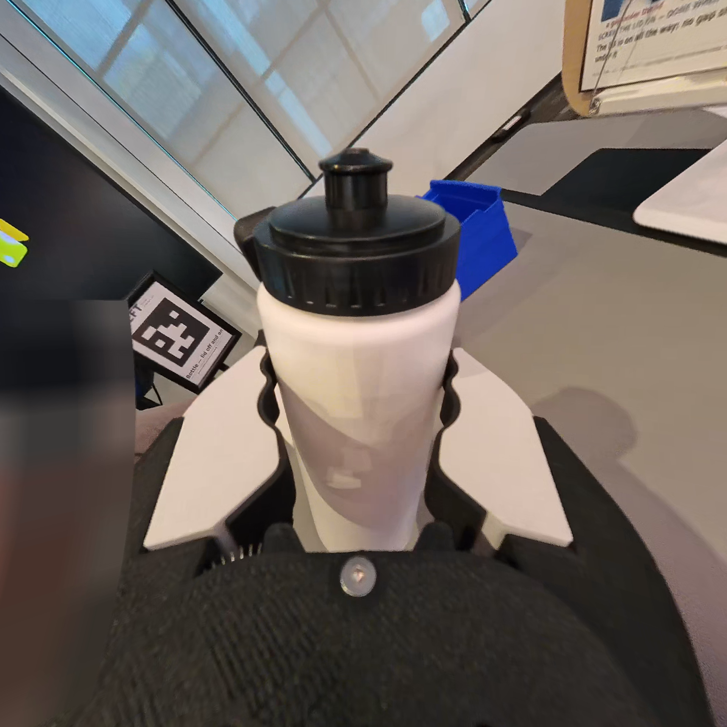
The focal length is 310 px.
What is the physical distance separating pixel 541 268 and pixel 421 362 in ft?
1.269

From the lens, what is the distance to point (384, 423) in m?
0.108

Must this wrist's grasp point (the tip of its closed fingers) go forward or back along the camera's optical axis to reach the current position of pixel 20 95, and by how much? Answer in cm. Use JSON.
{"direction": "forward", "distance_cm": 154.0}

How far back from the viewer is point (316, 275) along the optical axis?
77 mm

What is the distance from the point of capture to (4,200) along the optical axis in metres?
1.120

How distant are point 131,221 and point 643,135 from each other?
5.142 feet

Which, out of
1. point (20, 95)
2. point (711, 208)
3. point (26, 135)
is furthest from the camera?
point (20, 95)

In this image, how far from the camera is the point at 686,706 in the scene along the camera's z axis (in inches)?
1.61

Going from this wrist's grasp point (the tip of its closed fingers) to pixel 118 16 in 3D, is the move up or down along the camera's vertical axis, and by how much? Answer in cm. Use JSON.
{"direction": "up", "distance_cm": 219.6}

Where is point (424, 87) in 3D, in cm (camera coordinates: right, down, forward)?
(46.5, -211.3, 233.6)

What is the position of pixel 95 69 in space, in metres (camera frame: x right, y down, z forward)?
(-1.791, -1.972, 2.043)

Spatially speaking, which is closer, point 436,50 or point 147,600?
point 147,600

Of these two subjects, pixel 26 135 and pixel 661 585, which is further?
pixel 26 135

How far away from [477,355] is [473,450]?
12.75 inches

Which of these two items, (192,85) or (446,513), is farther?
(192,85)

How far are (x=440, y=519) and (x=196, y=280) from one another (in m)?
1.588

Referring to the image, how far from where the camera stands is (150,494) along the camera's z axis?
0.067 meters

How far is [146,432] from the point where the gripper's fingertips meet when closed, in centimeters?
46.7

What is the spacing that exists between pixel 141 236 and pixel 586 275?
154.4cm

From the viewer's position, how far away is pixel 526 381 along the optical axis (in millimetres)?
318

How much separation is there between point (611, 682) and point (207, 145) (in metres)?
3.142

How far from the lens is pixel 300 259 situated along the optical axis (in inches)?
3.00

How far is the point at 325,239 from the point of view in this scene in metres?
0.075

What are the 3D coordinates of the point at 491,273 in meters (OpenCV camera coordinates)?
(0.186, -0.131, 0.442)

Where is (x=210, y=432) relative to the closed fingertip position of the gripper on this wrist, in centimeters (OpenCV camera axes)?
(-4.0, 2.5, -6.2)

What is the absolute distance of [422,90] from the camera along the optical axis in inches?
92.25

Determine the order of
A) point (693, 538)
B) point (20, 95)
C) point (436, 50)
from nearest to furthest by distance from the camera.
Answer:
point (693, 538)
point (20, 95)
point (436, 50)
